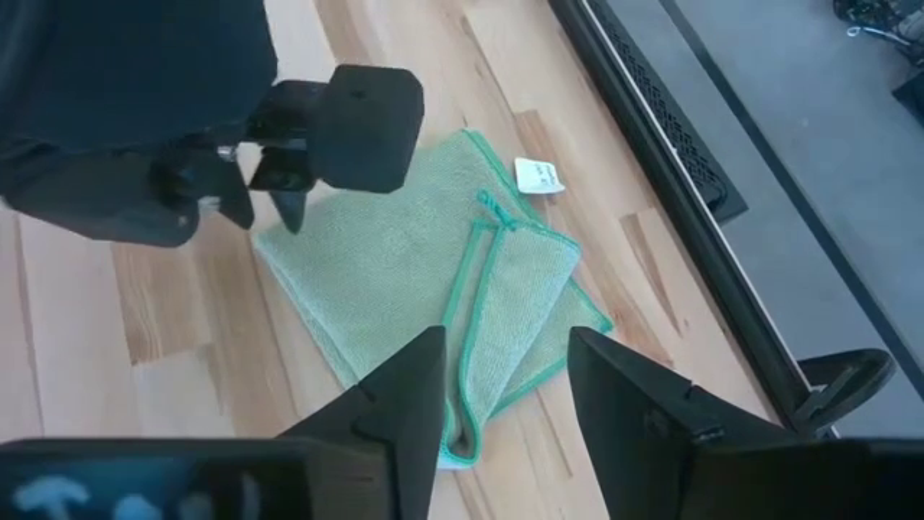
Estimate the straight-line distance from the gripper tips to the white tag. Answer in cm.
29.0 centimetres
